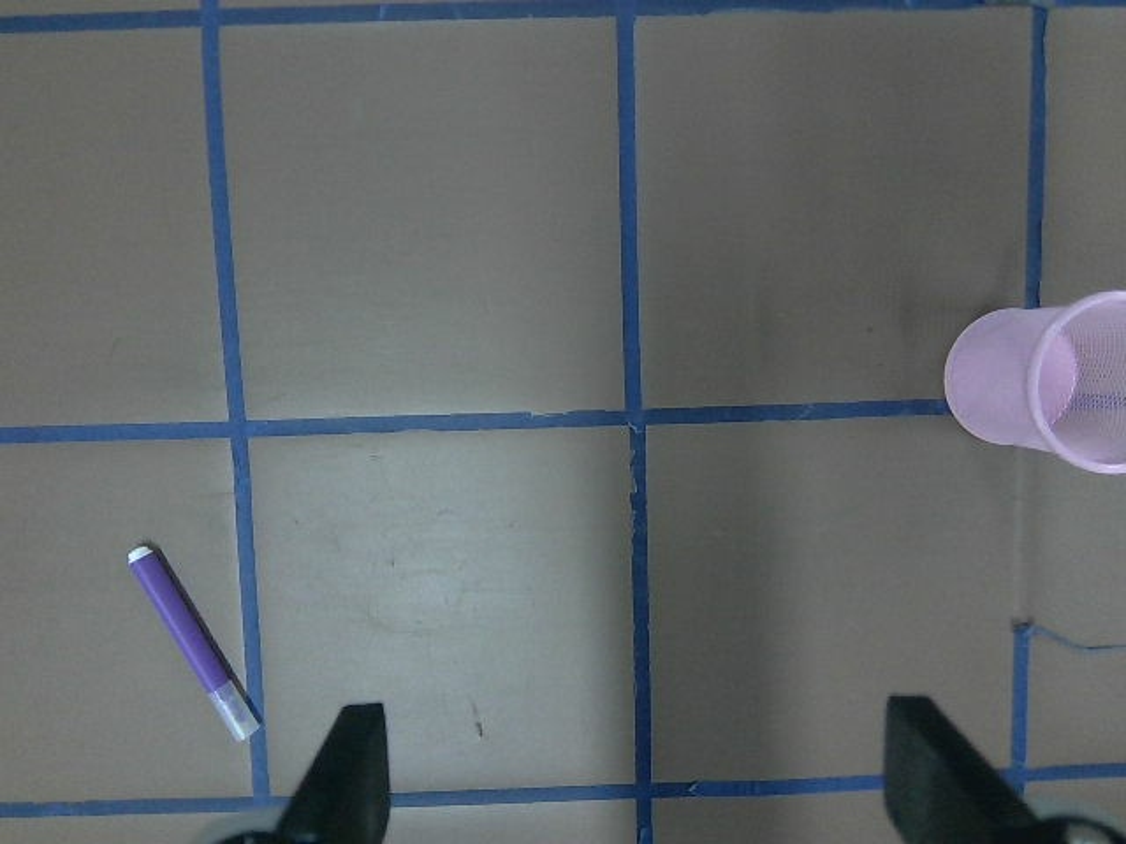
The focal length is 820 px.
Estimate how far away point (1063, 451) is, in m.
0.404
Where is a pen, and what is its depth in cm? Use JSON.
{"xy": [146, 563], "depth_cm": 49.5}
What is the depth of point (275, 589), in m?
0.504
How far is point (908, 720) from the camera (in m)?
0.136
